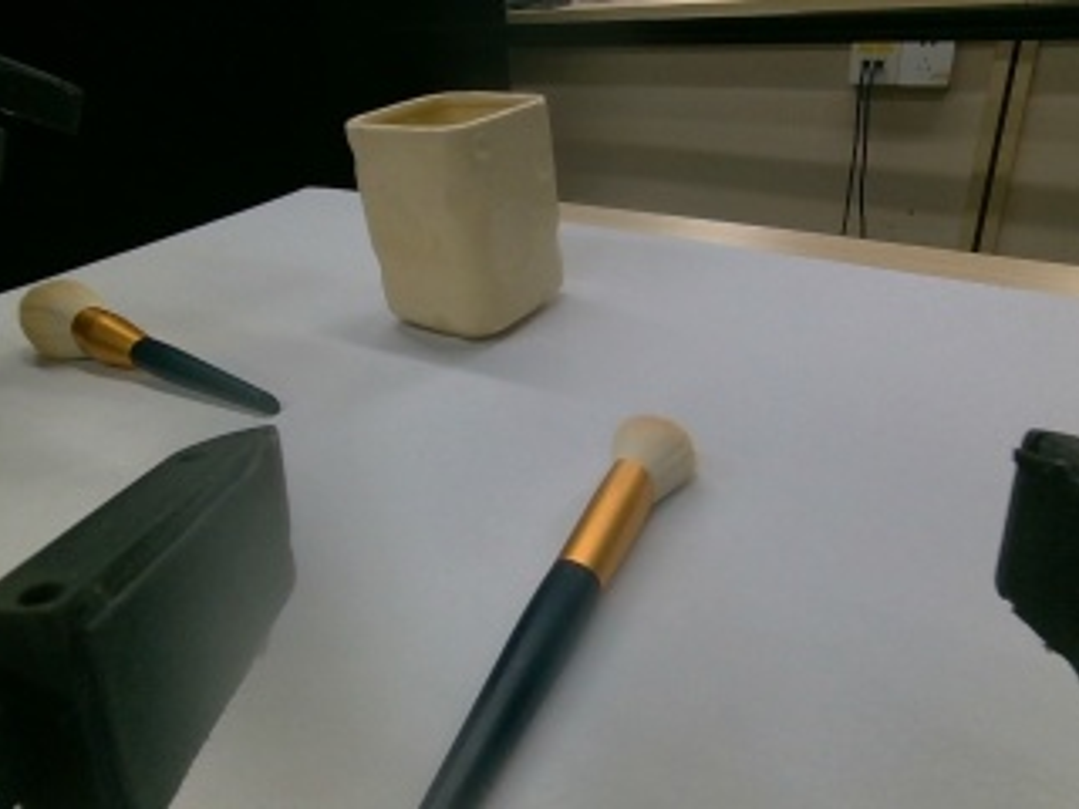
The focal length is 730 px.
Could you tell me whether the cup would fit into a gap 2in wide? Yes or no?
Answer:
No.
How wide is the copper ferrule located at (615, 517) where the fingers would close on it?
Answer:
0.7in.
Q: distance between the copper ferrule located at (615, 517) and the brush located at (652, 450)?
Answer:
1.2in.
